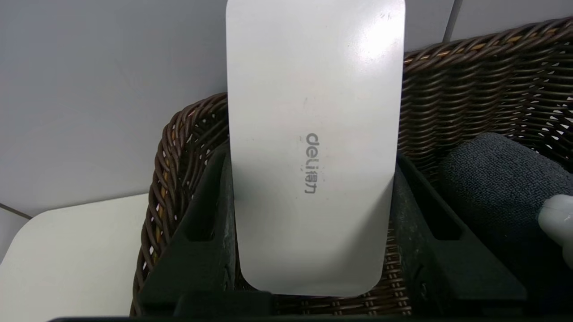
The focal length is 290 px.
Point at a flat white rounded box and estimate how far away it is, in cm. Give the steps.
Position in the image: (313, 89)
Edges: (230, 148), (396, 148)
Size in the image = 396 - 230 = 166 px
Actual size ≈ 5.7 cm
Depth = focal length · actual size / size in the image = 290 · 5.7 / 166 = 10.0 cm
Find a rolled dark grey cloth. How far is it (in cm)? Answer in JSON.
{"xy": [492, 178], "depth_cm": 17.1}
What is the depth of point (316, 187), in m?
0.104
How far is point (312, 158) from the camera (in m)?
0.101
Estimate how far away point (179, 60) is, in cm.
17.9
